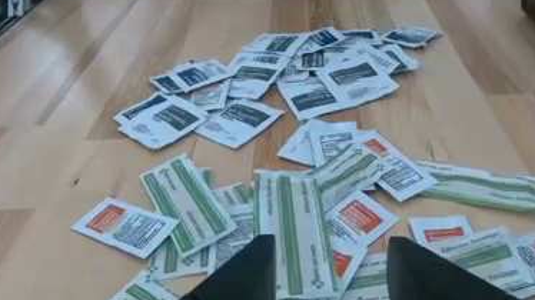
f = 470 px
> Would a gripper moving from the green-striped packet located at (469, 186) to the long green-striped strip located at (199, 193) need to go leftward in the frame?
yes
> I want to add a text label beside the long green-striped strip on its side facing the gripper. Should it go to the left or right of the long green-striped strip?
right
